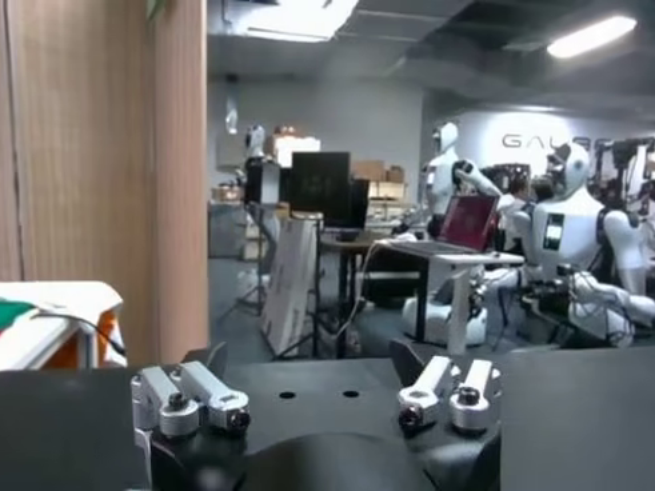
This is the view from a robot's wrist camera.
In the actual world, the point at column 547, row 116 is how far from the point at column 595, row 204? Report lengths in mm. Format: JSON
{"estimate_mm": 5404}
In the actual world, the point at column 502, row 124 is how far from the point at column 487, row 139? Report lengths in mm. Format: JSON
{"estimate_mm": 286}
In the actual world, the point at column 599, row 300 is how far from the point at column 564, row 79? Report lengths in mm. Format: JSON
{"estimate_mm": 5945}
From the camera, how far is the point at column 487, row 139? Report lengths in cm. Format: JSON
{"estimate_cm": 681.0}
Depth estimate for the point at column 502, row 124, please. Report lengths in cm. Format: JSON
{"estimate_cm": 674.6}
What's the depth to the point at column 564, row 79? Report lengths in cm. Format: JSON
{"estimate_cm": 646.1}
